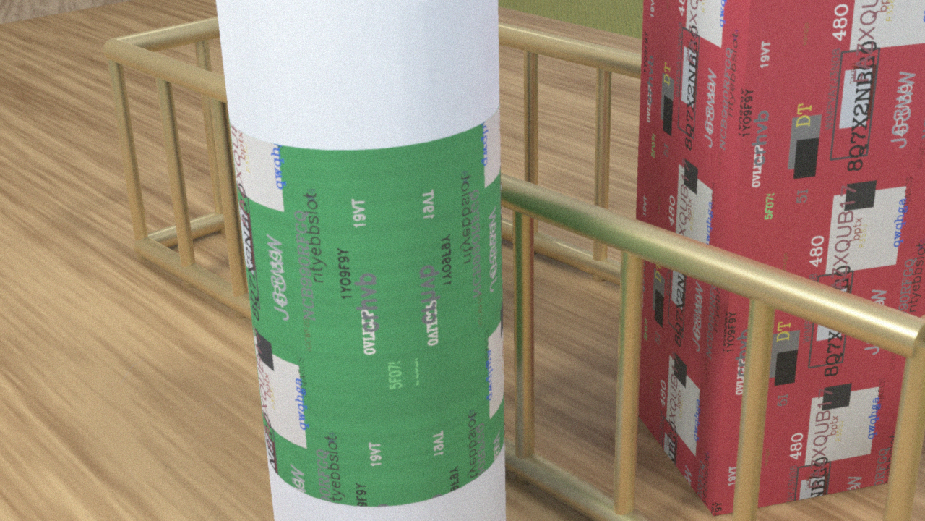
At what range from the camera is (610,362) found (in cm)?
50.7

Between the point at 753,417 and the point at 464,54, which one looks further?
the point at 753,417

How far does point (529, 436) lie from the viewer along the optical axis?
1.380ft

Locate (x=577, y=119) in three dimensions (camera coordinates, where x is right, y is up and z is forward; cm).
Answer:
(7.7, 9.4, 80.5)

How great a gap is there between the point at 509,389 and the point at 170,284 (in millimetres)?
193

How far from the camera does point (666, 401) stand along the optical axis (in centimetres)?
43.6

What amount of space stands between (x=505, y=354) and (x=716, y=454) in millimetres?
136

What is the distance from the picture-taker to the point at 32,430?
1.545 ft

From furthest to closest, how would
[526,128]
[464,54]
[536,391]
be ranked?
1. [526,128]
2. [536,391]
3. [464,54]

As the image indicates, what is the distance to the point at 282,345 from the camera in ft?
1.119

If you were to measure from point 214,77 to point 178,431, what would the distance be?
0.148m

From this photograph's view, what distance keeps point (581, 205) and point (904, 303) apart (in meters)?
0.115

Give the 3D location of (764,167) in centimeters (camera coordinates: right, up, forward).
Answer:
(9.0, 2.8, 35.8)

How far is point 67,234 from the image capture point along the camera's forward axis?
0.649 m

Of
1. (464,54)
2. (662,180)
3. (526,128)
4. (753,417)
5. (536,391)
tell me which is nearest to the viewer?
(464,54)

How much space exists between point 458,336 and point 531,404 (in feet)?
0.278

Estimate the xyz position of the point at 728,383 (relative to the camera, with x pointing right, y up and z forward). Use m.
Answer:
(0.085, -0.040, 0.387)

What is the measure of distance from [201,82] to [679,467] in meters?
0.252

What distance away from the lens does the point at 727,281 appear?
0.327 meters

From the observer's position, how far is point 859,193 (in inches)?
14.60

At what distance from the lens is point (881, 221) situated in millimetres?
377

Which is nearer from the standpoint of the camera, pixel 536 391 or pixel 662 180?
pixel 662 180

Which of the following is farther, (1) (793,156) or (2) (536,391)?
(2) (536,391)
